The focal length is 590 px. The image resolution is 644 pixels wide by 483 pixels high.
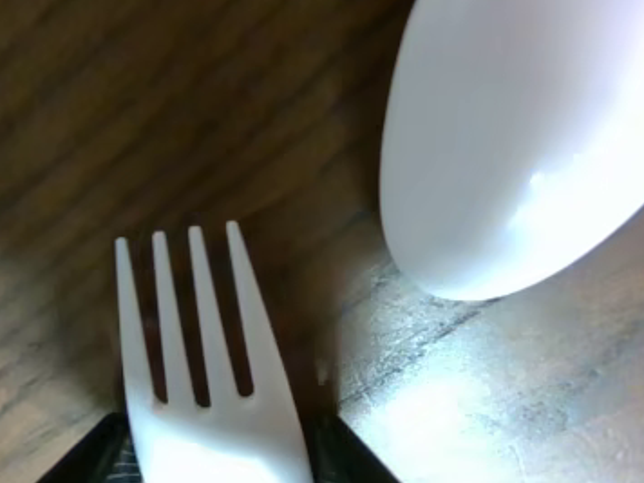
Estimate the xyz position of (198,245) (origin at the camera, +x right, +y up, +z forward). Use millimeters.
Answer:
(-17, -1, 79)

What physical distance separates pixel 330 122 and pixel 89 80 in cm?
3.0

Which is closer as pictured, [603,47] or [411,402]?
[603,47]

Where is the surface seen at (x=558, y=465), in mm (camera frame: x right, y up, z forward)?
(37, -36, 102)

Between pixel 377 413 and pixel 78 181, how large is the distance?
0.057 m

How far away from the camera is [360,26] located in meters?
0.069

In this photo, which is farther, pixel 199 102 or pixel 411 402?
pixel 411 402

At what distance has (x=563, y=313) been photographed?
0.089 m

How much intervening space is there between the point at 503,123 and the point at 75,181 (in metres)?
0.052

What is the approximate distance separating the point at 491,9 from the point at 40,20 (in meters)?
0.050

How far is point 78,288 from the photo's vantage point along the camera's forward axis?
0.265 feet

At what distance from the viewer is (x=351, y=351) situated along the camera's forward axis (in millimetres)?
89

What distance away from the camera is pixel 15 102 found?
69 mm

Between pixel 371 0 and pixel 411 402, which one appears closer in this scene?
pixel 371 0

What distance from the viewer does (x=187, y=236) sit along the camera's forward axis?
79mm

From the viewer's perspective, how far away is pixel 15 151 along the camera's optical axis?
0.071m

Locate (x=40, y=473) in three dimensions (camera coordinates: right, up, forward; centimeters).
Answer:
(-4.9, -4.1, 9.6)

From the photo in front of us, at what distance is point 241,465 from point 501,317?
43 millimetres

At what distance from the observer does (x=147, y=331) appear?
0.084 m

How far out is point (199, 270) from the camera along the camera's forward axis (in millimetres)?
81
